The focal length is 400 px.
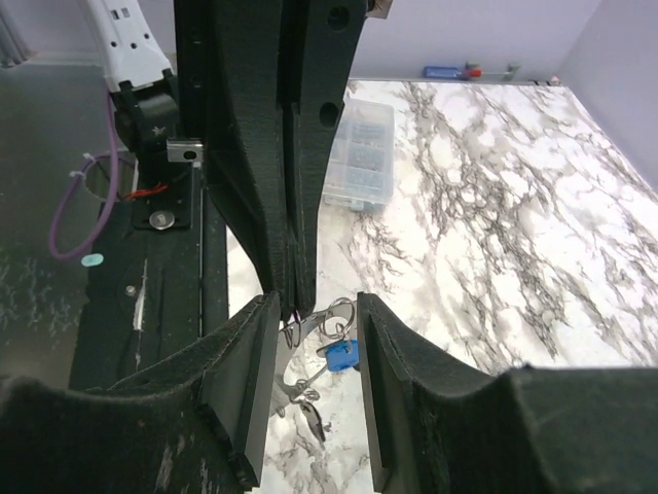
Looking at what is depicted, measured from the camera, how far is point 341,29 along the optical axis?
0.455 feet

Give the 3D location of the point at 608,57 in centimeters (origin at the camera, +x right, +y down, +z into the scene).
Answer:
(52.9, -37.0, 76.4)

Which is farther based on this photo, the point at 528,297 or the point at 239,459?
the point at 528,297

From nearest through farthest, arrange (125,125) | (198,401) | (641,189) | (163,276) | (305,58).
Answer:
1. (198,401)
2. (305,58)
3. (125,125)
4. (163,276)
5. (641,189)

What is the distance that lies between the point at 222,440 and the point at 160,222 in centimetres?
47.8

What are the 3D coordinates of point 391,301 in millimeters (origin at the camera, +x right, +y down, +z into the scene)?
(73, 63, 496)

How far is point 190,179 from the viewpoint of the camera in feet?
1.812

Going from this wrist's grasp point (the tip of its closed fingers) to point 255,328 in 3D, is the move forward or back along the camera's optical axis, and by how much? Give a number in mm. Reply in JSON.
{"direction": "back", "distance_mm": 39}

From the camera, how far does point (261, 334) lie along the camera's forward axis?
11.8 cm

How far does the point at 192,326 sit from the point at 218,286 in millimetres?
57

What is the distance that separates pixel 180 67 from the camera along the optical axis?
0.157 m

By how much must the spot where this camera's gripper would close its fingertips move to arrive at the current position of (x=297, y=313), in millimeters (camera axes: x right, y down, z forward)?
(-9, 7, 19)

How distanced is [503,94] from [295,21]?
773mm

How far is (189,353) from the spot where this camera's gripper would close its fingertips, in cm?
6.5

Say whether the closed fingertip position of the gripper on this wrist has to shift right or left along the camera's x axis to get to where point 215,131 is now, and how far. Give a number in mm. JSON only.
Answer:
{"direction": "left", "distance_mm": 44}

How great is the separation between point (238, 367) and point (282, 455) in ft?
1.123

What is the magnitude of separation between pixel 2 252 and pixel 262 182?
476 millimetres

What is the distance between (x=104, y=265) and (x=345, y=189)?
31.3 centimetres

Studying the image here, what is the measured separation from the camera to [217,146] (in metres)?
0.177

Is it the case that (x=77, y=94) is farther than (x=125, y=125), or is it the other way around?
(x=77, y=94)

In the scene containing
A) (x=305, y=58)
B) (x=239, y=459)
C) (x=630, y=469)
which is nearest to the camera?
(x=630, y=469)

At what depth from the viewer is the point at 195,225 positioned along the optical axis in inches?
20.53

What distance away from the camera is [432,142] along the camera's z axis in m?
0.677

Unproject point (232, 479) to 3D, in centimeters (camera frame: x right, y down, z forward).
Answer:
(-2.1, 4.9, 8.5)

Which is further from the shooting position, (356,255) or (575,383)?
(356,255)

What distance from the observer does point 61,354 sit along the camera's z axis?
16.11 inches

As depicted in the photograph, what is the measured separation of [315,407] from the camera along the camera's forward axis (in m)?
0.415
